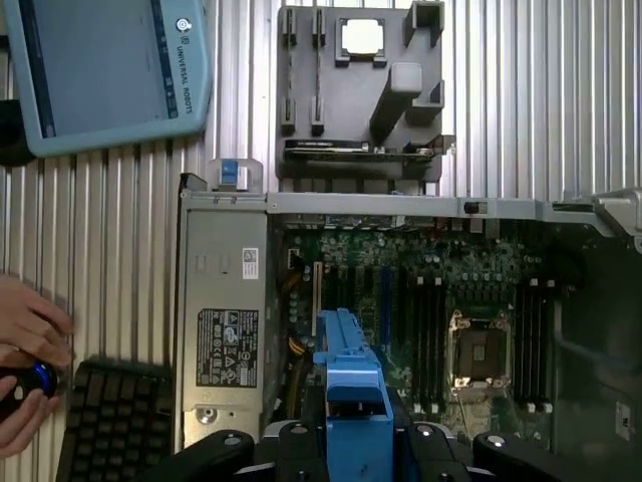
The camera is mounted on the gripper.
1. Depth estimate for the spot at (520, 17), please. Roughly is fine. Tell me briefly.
Relative to the camera, the spot at (520, 17) sits at a depth of 20 inches.
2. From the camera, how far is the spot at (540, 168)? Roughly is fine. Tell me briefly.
Measured from the camera, the spot at (540, 168) is 19 inches away.
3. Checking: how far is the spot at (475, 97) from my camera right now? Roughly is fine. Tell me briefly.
In camera coordinates, the spot at (475, 97) has a depth of 20 inches.
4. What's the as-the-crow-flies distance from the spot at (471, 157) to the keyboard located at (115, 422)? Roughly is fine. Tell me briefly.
distance from the spot at (471, 157) to the keyboard located at (115, 422) is roughly 21 inches
